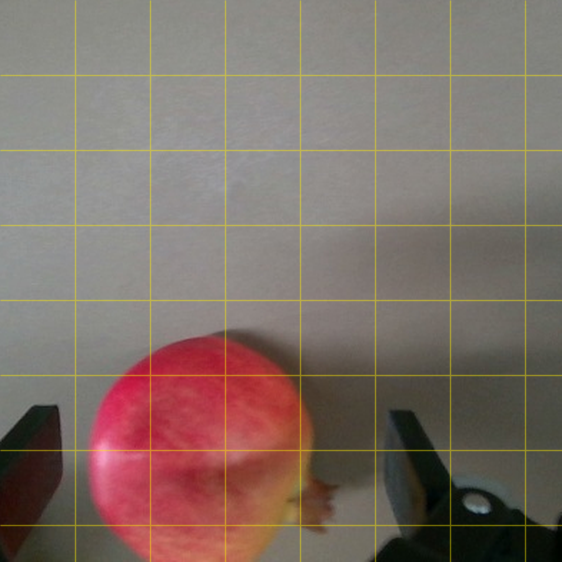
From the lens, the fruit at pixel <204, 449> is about 6.8 inches away.
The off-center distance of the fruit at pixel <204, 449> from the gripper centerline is 0.3 inches left.
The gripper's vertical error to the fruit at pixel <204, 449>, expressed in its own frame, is 0.5 inches down.
